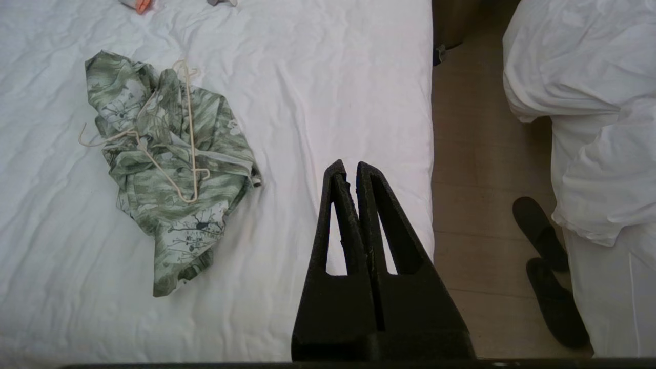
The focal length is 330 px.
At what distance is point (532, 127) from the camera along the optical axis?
143.5cm

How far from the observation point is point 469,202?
4.191 ft

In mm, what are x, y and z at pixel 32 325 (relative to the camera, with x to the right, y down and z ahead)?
(-469, 220, 518)

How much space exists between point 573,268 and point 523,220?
1.370 feet

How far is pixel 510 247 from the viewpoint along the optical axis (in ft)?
3.922

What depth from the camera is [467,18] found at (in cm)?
147.3

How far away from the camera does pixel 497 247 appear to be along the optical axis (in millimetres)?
1198

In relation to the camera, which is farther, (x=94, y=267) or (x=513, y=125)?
(x=513, y=125)

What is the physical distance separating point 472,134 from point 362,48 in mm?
843

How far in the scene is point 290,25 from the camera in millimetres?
819

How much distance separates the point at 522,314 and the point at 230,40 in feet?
3.994

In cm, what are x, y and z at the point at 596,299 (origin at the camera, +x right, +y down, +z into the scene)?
(61.5, 26.0, 75.1)

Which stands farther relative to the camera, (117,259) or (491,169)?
(491,169)

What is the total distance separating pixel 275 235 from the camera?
0.572 meters

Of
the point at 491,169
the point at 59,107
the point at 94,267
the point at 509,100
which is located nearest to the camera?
the point at 94,267

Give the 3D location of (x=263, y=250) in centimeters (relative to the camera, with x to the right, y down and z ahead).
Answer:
(-11.1, 11.0, 56.0)

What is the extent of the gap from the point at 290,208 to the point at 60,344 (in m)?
0.416

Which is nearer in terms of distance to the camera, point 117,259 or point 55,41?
point 117,259

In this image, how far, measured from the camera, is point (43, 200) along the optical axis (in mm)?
605

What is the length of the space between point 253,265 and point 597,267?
30.59 inches

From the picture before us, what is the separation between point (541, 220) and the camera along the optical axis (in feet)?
3.986

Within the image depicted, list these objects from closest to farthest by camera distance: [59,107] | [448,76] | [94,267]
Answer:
[94,267], [59,107], [448,76]
